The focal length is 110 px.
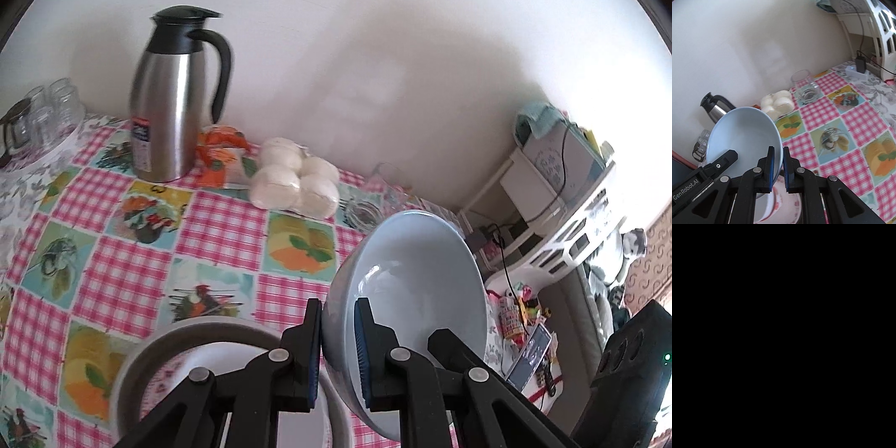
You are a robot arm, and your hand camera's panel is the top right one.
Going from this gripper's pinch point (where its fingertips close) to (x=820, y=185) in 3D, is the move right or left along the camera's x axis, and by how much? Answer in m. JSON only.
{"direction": "right", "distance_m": 0.035}

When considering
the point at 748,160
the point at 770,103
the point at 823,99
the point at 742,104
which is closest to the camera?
the point at 748,160

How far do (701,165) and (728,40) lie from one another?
87.7 centimetres

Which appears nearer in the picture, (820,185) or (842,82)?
(820,185)

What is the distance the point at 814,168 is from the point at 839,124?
15.5cm

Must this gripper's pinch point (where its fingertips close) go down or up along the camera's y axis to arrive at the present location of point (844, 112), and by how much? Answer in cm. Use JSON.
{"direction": "up", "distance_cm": 4.9}

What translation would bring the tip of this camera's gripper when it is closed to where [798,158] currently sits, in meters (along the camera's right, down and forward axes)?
(0.055, 0.091, 0.175)

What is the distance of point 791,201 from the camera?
0.190 metres

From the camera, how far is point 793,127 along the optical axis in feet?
1.270

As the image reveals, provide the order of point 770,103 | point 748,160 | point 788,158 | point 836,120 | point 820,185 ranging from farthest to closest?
point 770,103
point 836,120
point 748,160
point 788,158
point 820,185

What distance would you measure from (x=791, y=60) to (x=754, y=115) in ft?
1.574

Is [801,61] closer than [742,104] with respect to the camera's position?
Yes

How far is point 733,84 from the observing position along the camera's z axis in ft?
1.772

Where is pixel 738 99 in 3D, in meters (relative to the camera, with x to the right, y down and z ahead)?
(-0.275, -0.083, 0.601)

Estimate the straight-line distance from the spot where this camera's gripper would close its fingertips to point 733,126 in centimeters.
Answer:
7.3

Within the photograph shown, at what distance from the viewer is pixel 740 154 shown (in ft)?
0.442

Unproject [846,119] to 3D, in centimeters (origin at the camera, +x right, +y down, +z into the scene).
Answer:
(19.9, 2.0, 29.8)

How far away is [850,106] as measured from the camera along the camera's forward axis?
315 mm

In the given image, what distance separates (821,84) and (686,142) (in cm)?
135.0

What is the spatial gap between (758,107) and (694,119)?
0.576 metres

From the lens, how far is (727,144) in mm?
140

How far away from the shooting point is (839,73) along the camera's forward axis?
0.451 metres

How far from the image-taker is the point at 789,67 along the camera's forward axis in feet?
1.753

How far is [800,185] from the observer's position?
5.9 centimetres

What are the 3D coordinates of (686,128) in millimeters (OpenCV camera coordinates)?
(-875, 124, 653)

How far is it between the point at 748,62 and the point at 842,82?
1.507ft

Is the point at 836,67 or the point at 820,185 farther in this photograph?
the point at 836,67
